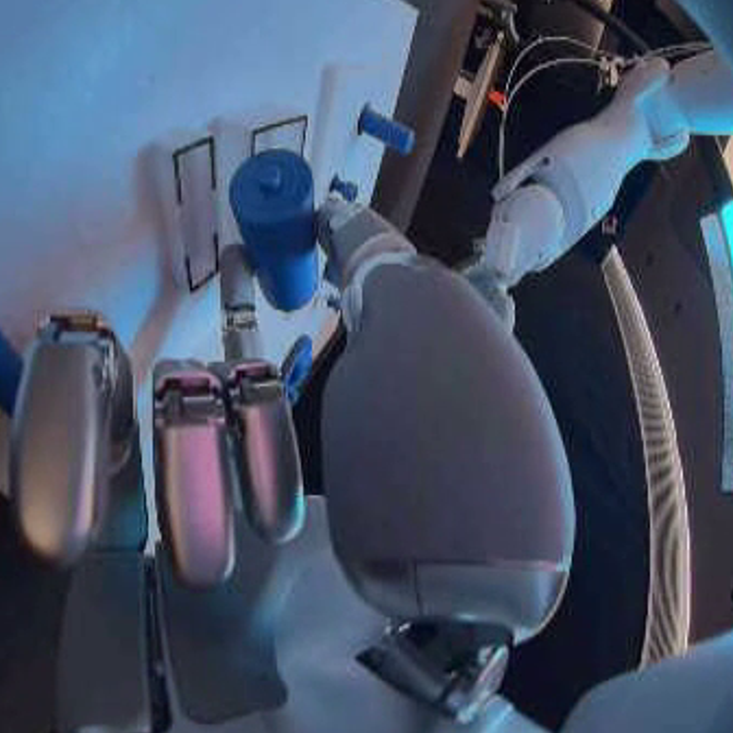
**Which is closer to where the photo was taken from, the spot at pixel column 243, row 57 or the spot at pixel column 496, row 245?**
Between the spot at pixel column 243, row 57 and the spot at pixel column 496, row 245, the one more in the foreground is the spot at pixel column 243, row 57.

**Which is closer to where the photo was taken from, the spot at pixel column 317, row 77 or the spot at pixel column 182, row 166?**
Between the spot at pixel column 317, row 77 and the spot at pixel column 182, row 166, the one more in the foreground is the spot at pixel column 182, row 166.

**Which is closer to where the photo was taken from, the spot at pixel column 334, row 160 or the spot at pixel column 472, row 88?**
Between the spot at pixel column 334, row 160 and the spot at pixel column 472, row 88, the one more in the foreground is the spot at pixel column 334, row 160.

**Distance of the spot at pixel column 101, row 190 from the lens? Roughly is fine.**
The distance from the camera to the spot at pixel column 101, row 190 is 0.06 meters.

